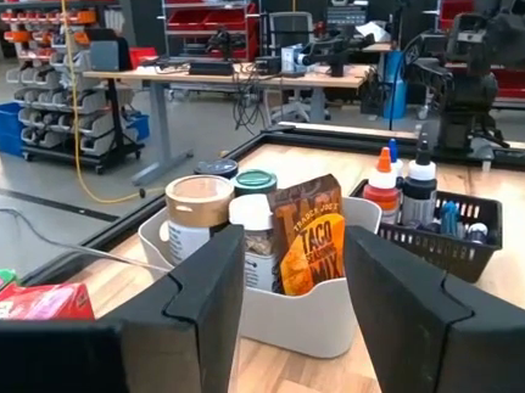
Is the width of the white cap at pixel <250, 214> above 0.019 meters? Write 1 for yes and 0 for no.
1
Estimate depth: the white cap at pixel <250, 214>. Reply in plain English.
Approximately 0.300 meters.
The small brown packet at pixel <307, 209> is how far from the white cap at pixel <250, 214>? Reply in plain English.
I'd say 0.046 meters.
